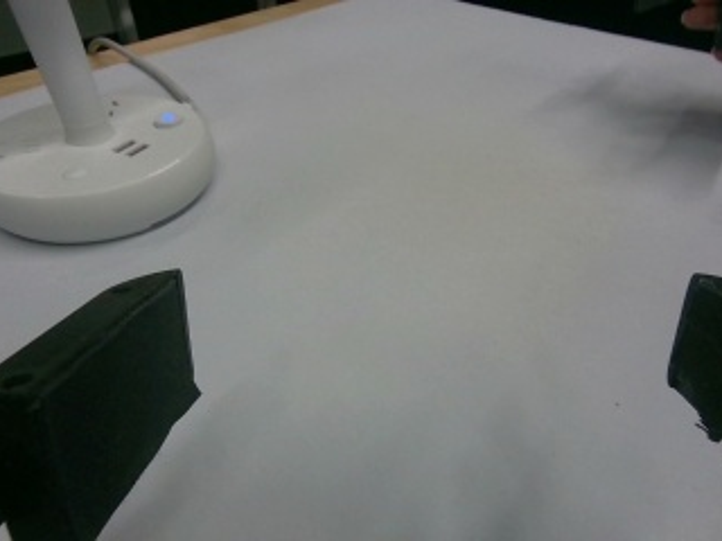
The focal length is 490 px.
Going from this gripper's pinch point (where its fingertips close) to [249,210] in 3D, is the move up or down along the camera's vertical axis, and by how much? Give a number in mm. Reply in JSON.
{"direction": "up", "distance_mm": 38}

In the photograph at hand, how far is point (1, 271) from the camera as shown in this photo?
22.1cm

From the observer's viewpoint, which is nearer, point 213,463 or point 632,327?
point 213,463

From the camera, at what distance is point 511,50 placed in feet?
1.60

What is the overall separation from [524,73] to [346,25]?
209 mm

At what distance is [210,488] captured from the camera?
0.494ft

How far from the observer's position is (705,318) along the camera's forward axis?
75 millimetres

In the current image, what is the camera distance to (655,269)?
0.775 feet

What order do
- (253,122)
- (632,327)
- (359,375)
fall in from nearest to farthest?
(359,375), (632,327), (253,122)

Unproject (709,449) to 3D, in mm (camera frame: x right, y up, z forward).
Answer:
(121, -62, 163)

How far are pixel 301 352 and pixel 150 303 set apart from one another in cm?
11.9

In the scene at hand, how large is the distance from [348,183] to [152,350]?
0.725 feet

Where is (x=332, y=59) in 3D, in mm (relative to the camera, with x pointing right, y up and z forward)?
(-25, 193, 447)

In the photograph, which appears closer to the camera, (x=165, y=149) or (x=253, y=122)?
(x=165, y=149)

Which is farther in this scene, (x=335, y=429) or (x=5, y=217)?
(x=5, y=217)

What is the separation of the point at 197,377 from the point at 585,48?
0.52 m

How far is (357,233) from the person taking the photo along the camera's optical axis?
0.25 metres

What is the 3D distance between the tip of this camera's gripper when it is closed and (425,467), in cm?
7.3

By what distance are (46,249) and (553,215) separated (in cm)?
25.9

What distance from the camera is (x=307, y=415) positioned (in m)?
0.17

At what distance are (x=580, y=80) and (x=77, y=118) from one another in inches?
15.70

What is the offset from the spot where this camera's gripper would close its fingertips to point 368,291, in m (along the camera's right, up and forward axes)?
(-0.012, -0.003, 0.107)

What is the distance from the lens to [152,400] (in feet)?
0.25

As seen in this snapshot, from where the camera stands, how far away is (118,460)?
0.224 ft

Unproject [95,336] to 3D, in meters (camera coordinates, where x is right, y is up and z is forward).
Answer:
(-0.035, -0.009, 0.066)

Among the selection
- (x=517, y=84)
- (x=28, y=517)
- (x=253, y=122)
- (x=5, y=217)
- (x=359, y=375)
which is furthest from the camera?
(x=517, y=84)

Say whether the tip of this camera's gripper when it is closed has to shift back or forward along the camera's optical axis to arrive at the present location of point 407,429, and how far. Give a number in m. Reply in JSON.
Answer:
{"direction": "forward", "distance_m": 0.055}
